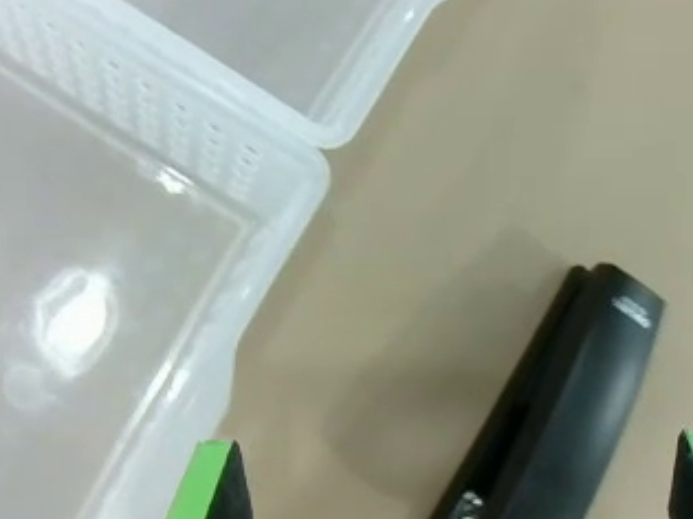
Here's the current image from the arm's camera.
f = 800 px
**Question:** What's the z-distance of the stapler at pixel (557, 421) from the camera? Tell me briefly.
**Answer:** Roughly 250 mm.

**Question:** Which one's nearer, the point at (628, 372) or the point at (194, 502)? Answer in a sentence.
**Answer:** It looks like the point at (194, 502) is nearer.

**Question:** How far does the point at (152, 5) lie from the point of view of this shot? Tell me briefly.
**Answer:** Depth: 287 mm.

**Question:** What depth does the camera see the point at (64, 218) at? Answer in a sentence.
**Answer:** It's 274 mm away.

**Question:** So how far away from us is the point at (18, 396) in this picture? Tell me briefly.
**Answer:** Approximately 264 mm.

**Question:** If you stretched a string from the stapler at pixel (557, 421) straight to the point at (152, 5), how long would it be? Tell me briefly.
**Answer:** About 208 mm apart.

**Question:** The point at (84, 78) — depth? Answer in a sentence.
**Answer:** The point at (84, 78) sits about 249 mm away.

